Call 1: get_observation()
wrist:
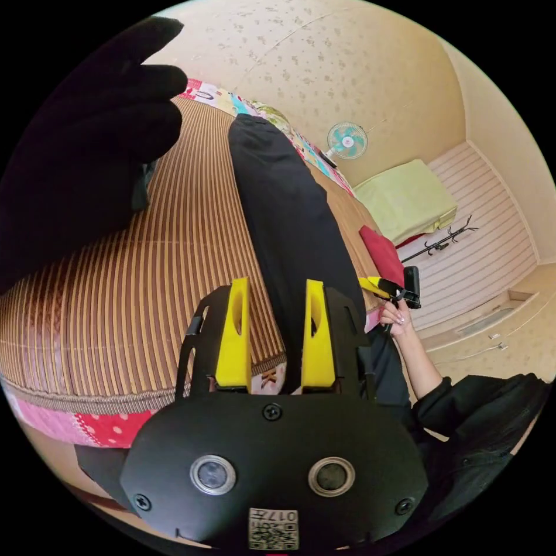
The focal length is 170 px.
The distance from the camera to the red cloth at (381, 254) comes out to 70.1 cm.
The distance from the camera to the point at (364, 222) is 98.1 cm.
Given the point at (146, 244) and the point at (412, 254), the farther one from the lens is the point at (412, 254).
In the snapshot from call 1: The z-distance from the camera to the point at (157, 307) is 13.1 cm.
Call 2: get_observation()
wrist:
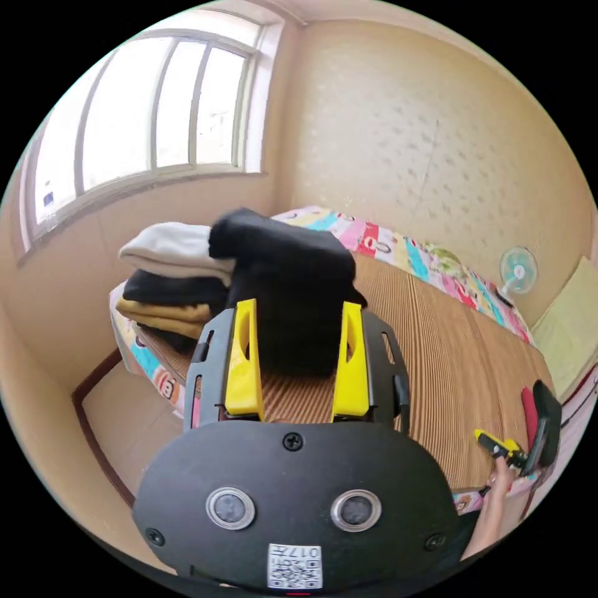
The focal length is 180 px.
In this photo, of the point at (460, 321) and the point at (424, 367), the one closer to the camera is the point at (424, 367).
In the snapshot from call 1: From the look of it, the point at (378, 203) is 189.6 cm from the camera.
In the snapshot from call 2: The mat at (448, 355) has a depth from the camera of 40.3 cm.
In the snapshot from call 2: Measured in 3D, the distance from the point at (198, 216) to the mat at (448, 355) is 138.9 cm.
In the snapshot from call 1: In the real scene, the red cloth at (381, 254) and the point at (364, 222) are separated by 38.8 cm, point to point.
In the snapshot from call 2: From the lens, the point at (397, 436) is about 4.6 cm away.
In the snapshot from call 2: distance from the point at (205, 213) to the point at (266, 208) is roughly 63.4 cm
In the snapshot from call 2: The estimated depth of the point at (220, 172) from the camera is 88.1 cm.
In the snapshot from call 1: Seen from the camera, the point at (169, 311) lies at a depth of 13.6 cm.
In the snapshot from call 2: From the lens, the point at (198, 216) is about 90.7 cm away.
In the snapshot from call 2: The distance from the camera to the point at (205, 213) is 94.7 cm.
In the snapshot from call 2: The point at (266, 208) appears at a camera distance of 143.1 cm.
